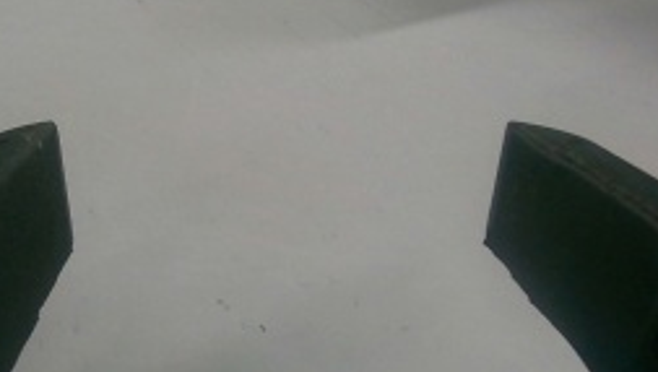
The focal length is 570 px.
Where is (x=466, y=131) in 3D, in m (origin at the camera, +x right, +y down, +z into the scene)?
(0.061, -0.025, 0.266)

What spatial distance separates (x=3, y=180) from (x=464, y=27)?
0.31 metres

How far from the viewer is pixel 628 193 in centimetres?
8.2

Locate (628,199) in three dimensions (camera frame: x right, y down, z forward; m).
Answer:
(0.039, 0.002, 0.081)

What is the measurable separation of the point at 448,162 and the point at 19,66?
0.18 m

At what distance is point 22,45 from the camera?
0.23 meters

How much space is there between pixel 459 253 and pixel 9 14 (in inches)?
8.75

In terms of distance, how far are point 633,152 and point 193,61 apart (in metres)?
0.21

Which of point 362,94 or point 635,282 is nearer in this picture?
point 635,282

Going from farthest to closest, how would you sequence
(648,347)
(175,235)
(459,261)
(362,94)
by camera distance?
(362,94)
(459,261)
(175,235)
(648,347)

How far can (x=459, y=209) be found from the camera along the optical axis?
0.23 metres

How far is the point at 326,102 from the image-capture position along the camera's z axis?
25.5 cm

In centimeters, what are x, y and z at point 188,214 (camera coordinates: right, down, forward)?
(-4.8, 1.0, 18.9)

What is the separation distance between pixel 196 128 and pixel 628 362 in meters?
0.17

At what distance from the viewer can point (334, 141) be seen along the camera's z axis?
23.6 centimetres

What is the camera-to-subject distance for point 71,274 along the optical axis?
160mm

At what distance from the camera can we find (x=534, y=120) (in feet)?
0.94

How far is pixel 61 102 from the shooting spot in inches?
8.32

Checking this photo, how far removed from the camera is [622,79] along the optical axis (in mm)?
338

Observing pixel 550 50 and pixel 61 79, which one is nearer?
pixel 61 79

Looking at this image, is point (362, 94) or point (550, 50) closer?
point (362, 94)

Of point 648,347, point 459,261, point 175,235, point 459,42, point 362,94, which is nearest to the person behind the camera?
point 648,347

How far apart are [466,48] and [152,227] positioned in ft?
0.70
